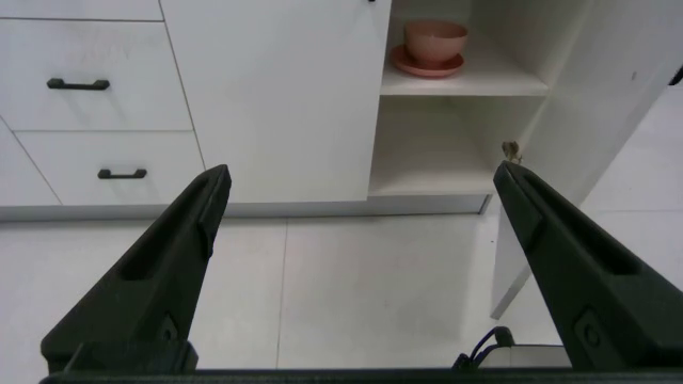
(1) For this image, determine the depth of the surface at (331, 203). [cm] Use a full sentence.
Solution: Seen from the camera, the surface at (331, 203) lies at a depth of 95.1 centimetres.
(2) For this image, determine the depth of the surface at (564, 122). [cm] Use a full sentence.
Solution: Seen from the camera, the surface at (564, 122) lies at a depth of 72.7 centimetres.
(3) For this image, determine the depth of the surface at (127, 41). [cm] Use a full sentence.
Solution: Seen from the camera, the surface at (127, 41) lies at a depth of 62.8 centimetres.
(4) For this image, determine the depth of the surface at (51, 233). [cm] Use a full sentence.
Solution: Seen from the camera, the surface at (51, 233) lies at a depth of 92.5 centimetres.
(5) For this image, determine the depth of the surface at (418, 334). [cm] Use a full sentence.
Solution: Seen from the camera, the surface at (418, 334) lies at a depth of 76.0 centimetres.
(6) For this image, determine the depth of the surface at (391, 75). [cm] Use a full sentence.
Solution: Seen from the camera, the surface at (391, 75) lies at a depth of 78.4 centimetres.
